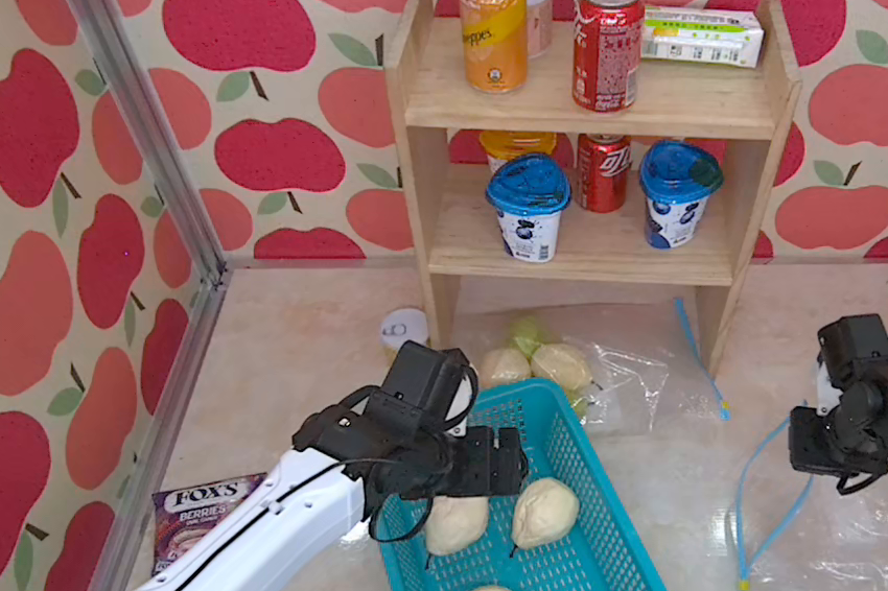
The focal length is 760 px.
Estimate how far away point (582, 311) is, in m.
1.18
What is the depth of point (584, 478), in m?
0.90
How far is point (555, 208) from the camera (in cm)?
85.6
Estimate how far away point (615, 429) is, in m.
1.02
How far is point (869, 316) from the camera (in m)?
0.75
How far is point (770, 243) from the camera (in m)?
1.25
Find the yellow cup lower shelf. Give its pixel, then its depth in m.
(498, 147), 0.932 m
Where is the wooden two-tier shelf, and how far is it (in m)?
(606, 251), 0.955 m
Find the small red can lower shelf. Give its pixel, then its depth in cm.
(601, 163), 92.1 cm
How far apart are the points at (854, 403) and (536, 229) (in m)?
0.39
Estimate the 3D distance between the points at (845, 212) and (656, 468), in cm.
53.4
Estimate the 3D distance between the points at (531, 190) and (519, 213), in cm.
4.4
